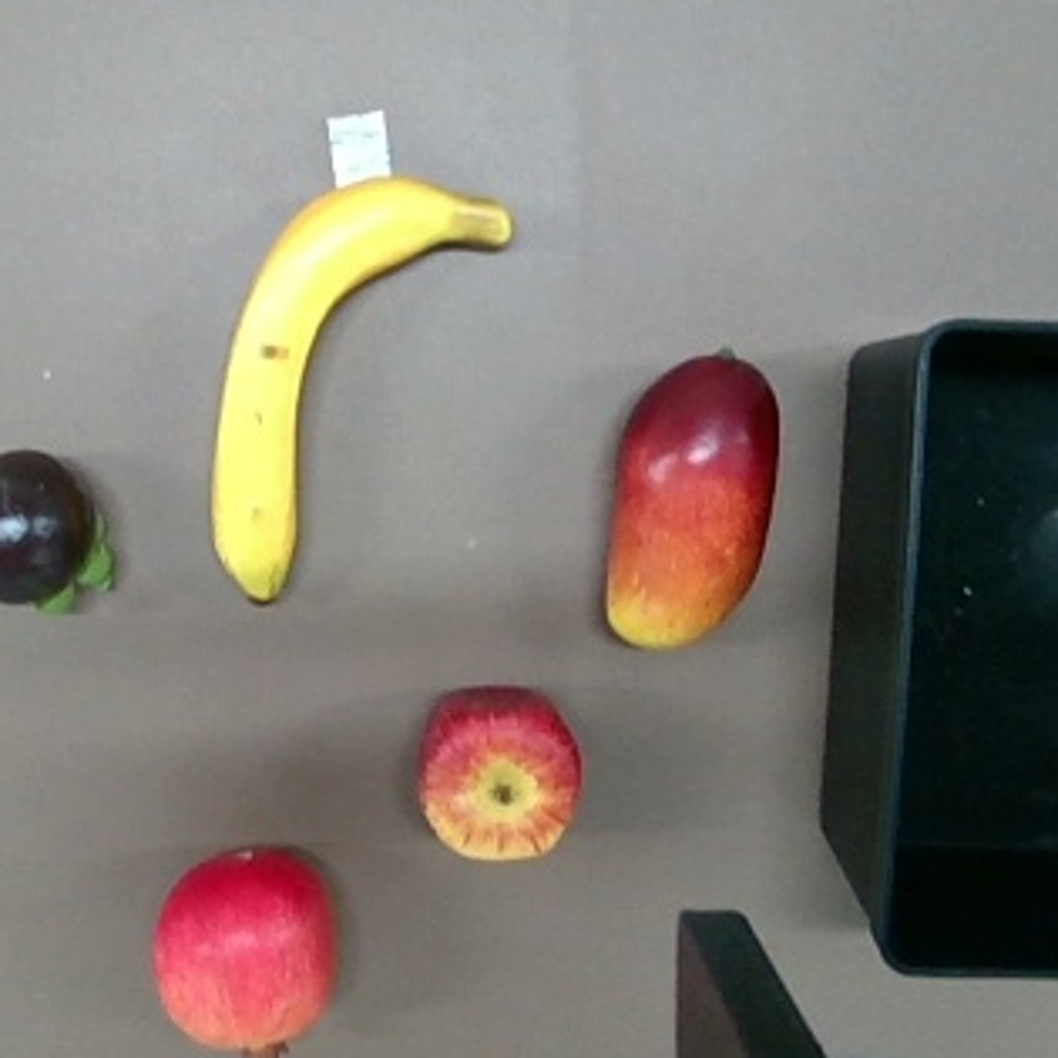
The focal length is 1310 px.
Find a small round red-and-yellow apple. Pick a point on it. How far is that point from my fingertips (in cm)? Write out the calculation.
Where the fingertips would meet: pixel (301, 946), depth ≈ 16.4 cm
Small round red-and-yellow apple: pixel (495, 750), depth ≈ 50.6 cm
Ahead = object depth - fingertip depth = 50.6 - 16.4 = 34.2 cm
Right of the fingertips ≈ 5.4 cm
Down from the fingertips ≈ 5.3 cm
Straight-line distance = √(ahead² + right² + down²) = √(34.2² + 5.4² + 5.3²) = 35.0 cm
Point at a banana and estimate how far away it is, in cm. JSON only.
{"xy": [377, 223], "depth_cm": 52.0}
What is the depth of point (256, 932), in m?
0.51
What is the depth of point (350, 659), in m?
0.57
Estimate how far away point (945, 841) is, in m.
0.57
